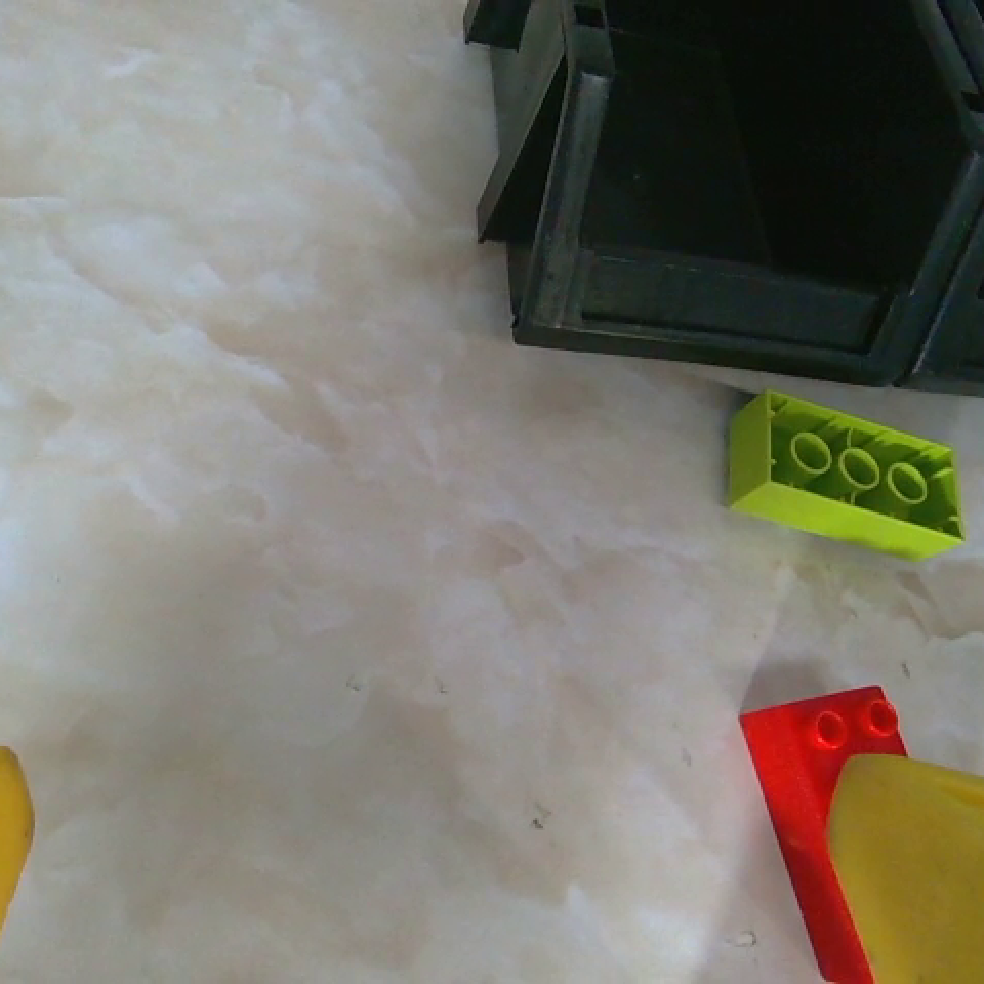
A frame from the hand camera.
In this gripper-camera view, which is farther from the fingertips: the black containers at pixel (724, 206) or the green brick at pixel (843, 474)? -> the black containers
is the black containers at pixel (724, 206) down or up from the red brick at pixel (806, 780) in the frame -> up
Which sideways move, left or right, lines the gripper up with the red brick at pixel (806, 780)? -> right
Is the gripper's fingertip position short of the red brick at pixel (806, 780) after moving 4 centimetres forward? (yes/no) -> yes
